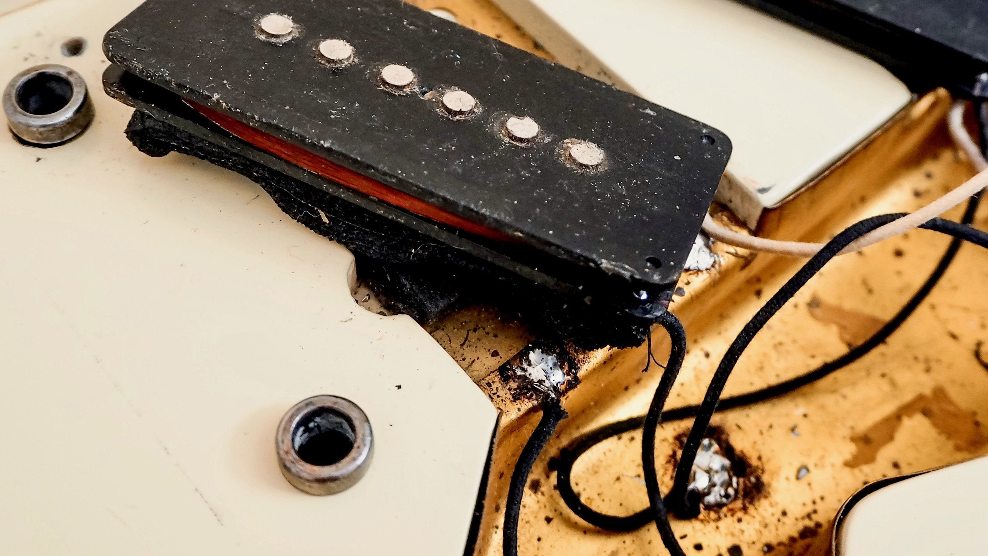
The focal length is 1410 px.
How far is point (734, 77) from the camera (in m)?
0.240
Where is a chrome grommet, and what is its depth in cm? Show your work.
Location: (325, 444)
Opposite edges: (294, 486), (354, 404)
Size in pixels = sqrt((354 - 294)**2 + (486 - 404)**2) = 102 px
Physical size ~ 1.4 cm
Distance = focal length * physical size / size in pixels = 1410 * 1.4 / 102 = 19.4 cm
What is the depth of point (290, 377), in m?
0.205
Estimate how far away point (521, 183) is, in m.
0.205
